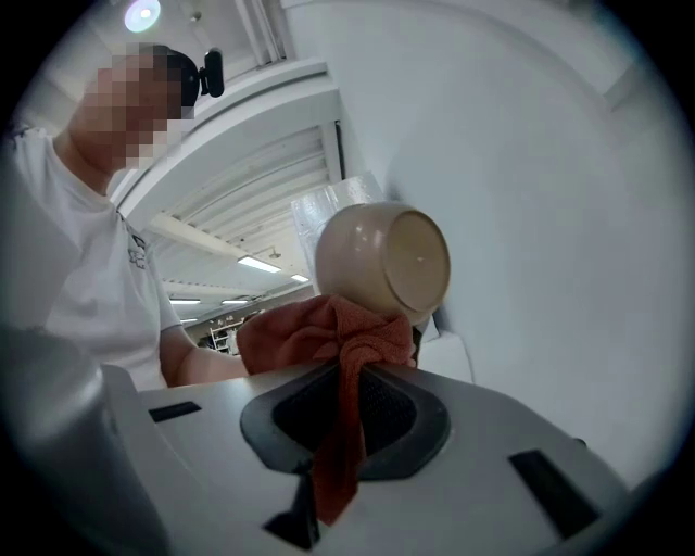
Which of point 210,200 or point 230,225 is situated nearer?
point 210,200

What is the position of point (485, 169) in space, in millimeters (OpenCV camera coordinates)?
(259, -204, 222)

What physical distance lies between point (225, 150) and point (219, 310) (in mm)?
5989

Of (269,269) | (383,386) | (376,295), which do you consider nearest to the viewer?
(383,386)

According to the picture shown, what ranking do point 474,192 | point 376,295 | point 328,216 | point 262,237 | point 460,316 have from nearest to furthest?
point 376,295, point 474,192, point 460,316, point 328,216, point 262,237

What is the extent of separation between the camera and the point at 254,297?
508.0cm

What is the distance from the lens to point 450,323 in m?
0.504

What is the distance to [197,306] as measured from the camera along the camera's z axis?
402.7cm

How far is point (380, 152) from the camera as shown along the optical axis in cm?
60.4

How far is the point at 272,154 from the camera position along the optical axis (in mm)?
1209

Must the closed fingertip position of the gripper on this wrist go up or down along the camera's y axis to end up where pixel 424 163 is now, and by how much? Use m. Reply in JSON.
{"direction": "up", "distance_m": 0.377}

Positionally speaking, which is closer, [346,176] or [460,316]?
[460,316]

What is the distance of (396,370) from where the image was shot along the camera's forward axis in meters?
0.082

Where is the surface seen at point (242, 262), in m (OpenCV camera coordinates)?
(-1.689, -0.249, 2.346)

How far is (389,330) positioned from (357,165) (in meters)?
1.185

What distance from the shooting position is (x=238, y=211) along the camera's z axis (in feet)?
5.667

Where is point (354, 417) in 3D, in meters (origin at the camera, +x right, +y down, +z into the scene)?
(0.004, 0.097, 0.093)

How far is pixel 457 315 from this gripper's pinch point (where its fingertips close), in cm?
49.8

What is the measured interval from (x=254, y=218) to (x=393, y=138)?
2.138 metres

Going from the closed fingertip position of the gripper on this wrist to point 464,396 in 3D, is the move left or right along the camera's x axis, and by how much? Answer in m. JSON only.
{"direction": "right", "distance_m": 0.053}

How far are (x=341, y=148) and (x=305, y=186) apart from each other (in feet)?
2.466

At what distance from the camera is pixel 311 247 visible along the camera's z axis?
0.585 meters

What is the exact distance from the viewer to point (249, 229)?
2.187 m

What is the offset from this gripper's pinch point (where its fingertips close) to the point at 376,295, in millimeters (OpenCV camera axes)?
(26, -41, 5)

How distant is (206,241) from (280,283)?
11.433ft

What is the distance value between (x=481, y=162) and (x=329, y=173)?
5.353ft
